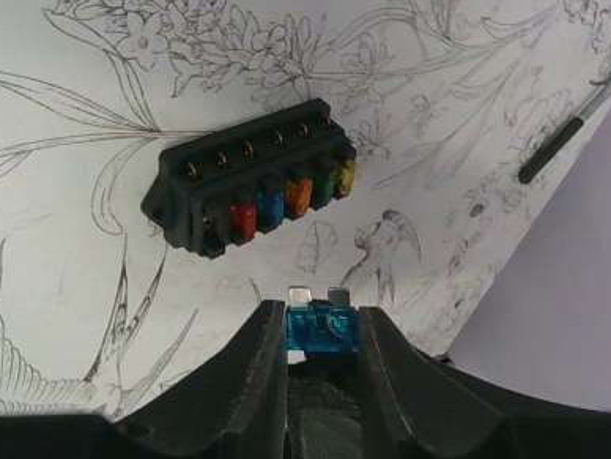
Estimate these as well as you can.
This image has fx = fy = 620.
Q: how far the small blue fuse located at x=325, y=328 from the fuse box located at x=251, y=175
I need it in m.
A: 0.141
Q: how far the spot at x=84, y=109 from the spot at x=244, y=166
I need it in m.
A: 0.074
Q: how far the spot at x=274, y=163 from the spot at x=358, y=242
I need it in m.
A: 0.162
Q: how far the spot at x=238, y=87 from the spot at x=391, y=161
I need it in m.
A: 0.151
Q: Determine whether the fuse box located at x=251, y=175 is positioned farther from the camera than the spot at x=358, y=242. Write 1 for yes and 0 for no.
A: 0
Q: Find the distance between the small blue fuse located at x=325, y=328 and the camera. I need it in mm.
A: 147
